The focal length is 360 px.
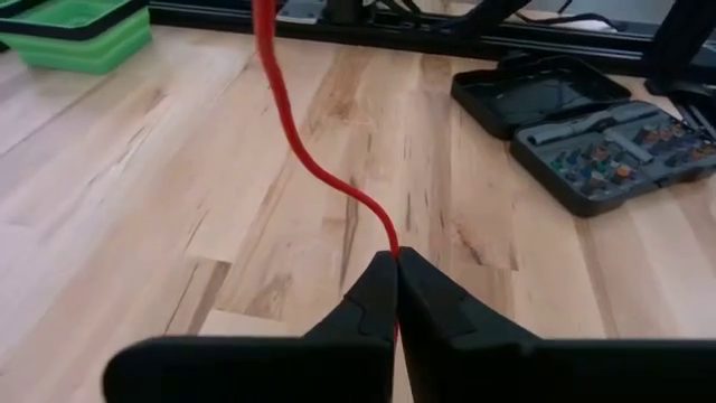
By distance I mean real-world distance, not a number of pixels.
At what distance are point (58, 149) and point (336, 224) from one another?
9.49 inches

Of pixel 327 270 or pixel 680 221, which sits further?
pixel 680 221

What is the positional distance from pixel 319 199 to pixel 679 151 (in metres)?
0.293

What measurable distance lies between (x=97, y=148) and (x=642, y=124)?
46.4 cm

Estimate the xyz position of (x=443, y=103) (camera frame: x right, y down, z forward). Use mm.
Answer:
(82, -101, 360)

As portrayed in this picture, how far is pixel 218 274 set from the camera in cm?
22.1

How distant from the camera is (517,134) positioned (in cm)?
30.0

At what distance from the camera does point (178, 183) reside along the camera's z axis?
272mm

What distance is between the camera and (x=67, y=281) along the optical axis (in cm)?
21.4

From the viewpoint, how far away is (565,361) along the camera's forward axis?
0.114 feet

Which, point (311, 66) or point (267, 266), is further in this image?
point (311, 66)

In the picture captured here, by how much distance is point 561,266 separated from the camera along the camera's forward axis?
0.234 meters

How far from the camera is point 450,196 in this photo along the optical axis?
0.274m

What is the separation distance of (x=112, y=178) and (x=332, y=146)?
171mm

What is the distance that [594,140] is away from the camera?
0.294m

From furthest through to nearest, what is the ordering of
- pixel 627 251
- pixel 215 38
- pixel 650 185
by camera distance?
pixel 215 38 > pixel 650 185 > pixel 627 251

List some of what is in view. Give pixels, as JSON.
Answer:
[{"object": "red cord", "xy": [293, 132]}]

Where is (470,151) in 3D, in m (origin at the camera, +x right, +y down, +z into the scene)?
(0.094, -0.046, 0.310)
